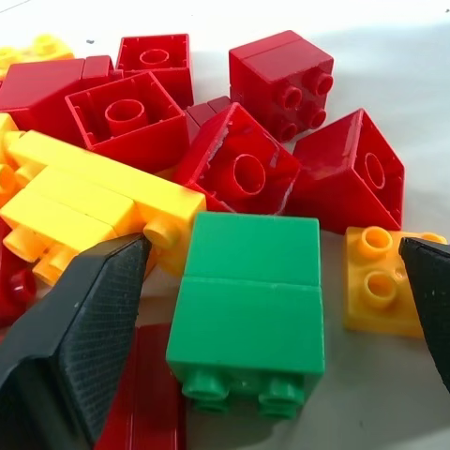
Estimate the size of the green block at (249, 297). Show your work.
Physical size ~ 4.4 cm
Edges: (243, 396), (255, 215)
Size in pixels = sqrt((255 - 243)**2 + (396 - 215)**2) = 181 px
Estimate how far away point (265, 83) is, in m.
0.133
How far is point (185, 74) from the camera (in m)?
0.148
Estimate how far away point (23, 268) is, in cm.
10.6
